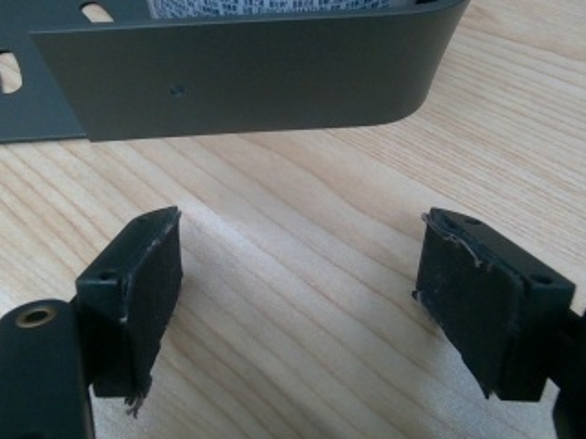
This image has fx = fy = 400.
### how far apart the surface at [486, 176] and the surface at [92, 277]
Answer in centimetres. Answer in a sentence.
The distance from the surface at [486, 176] to the surface at [92, 277] is 11.8 centimetres.

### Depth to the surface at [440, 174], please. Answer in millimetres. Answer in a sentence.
The camera sees the surface at [440, 174] at a depth of 129 millimetres.

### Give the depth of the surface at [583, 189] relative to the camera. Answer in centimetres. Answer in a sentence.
The surface at [583, 189] sits 13.0 centimetres from the camera.

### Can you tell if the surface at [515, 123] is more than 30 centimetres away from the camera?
No.

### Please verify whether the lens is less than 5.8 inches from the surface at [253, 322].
Yes.

